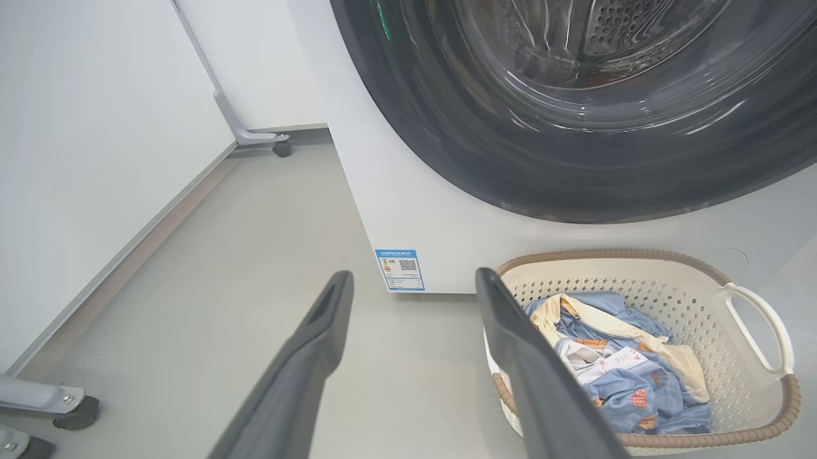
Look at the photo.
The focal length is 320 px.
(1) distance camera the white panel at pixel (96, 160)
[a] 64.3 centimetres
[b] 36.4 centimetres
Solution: [a] 64.3 centimetres
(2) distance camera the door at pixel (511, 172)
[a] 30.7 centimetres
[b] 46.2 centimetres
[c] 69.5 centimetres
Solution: [a] 30.7 centimetres
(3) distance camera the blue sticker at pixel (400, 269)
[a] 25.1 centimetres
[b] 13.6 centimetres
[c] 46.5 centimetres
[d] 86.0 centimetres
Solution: [c] 46.5 centimetres
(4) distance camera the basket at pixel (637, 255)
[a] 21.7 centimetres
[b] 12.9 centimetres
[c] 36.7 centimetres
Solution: [c] 36.7 centimetres
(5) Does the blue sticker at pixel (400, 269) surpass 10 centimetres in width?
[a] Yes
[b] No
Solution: [b] No
